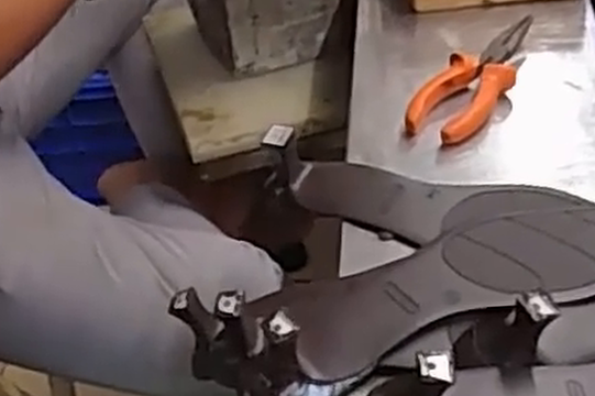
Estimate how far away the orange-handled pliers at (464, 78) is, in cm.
64.3
